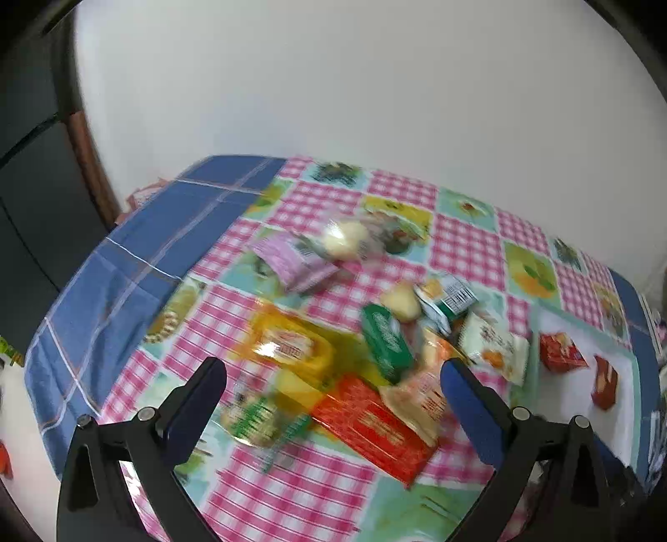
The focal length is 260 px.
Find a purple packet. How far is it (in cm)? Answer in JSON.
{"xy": [292, 261], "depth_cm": 27.7}
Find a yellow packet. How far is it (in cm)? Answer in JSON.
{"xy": [287, 346], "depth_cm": 20.6}
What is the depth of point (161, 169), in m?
0.674
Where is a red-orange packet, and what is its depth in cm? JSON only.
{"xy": [374, 420], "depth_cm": 19.9}
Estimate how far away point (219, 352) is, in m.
0.245
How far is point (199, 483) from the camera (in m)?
0.156
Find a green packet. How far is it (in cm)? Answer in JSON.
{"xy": [385, 340], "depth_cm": 21.4}
